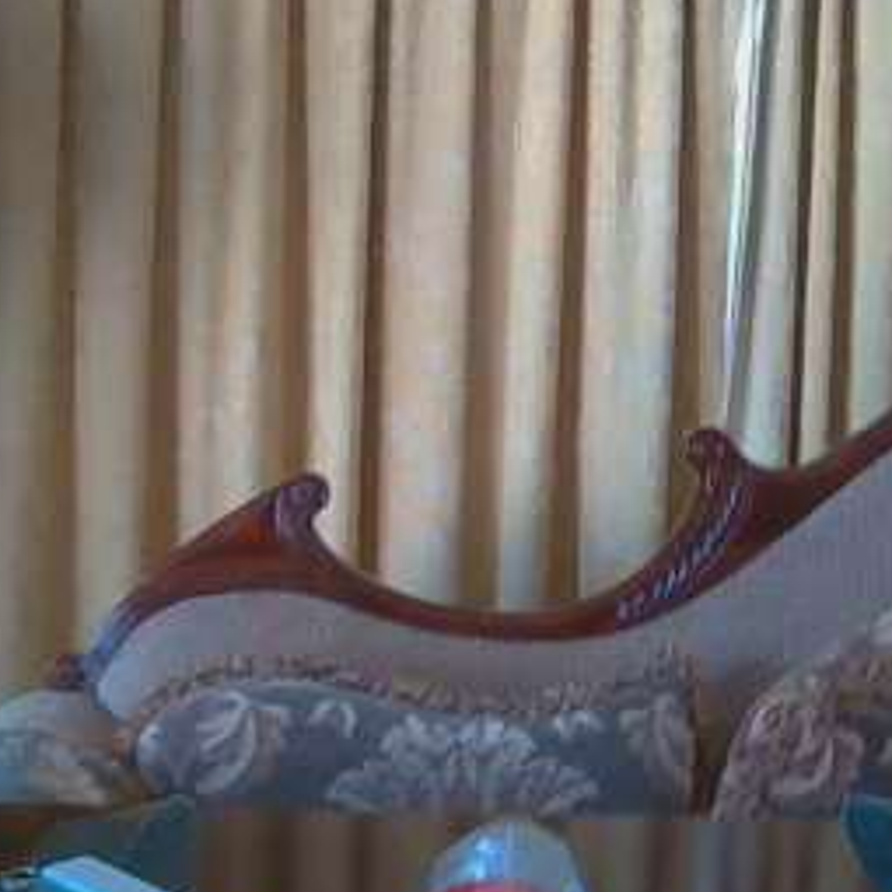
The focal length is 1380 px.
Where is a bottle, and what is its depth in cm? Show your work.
Location: (505, 886)
Edges: (428, 879), (578, 879)
Span in pixels = 578 − 428 = 150 px
Physical span ≈ 5.5 cm
Depth = focal length × physical span / span in pixels = 1380 × 5.5 / 150 = 50.6 cm
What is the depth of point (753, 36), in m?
2.370
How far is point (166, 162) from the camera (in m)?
2.367
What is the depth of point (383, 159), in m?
2.372
